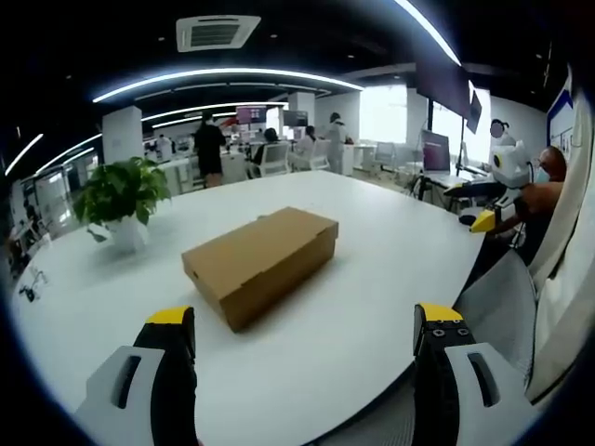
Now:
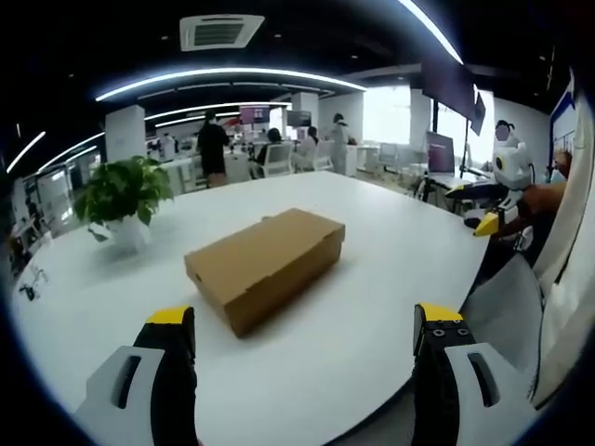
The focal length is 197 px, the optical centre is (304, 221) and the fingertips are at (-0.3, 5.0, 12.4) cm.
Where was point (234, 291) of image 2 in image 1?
[230, 286]
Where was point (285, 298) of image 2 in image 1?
[278, 294]
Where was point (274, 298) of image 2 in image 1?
[267, 294]
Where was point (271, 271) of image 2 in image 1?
[265, 267]
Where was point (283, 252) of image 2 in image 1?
[277, 248]
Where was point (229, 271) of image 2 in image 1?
[225, 268]
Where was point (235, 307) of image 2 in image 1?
[231, 302]
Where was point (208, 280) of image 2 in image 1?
[205, 276]
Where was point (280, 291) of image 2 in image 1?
[272, 287]
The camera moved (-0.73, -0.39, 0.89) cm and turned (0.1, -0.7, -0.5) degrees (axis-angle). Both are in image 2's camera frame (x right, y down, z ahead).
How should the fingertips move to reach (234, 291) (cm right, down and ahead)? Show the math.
Match in image 1: (230, 286)
Lens distortion: small
Without the rotation = (230, 286) rotated by (-0.1, 0.7, 0.5) degrees = (232, 285)
Shift in y = 285 − 291 = -6 px, too small to triangulate
Estimated depth ≈ 24.3 cm
Right of the camera ≈ -9.5 cm
Down from the camera ≈ 9.6 cm
From the fingertips = (right, down, depth) − fingertips = (-9.5, 9.6, 24.3) − (-0.3, 5.0, 12.4) = (-9.2, 4.6, 11.9) cm
Would closing now pinch that exact spot? no
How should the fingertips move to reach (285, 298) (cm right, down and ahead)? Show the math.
Match in image 1: (278, 294)
Lens distortion: small
Without the rotation = (278, 294) rotated by (-0.1, 0.7, 0.5) degrees = (280, 294)
Shift in x = 280 − 285 = -5 px, too small to triangulate
Estimated depth ≈ 33.2 cm
Right of the camera ≈ -3.4 cm
Down from the camera ≈ 13.8 cm
From the fingertips = (right, down, depth) − fingertips = (-3.4, 13.8, 33.2) − (-0.3, 5.0, 12.4) = (-3.1, 8.8, 20.8) cm
Would closing now pinch that exact spot? no
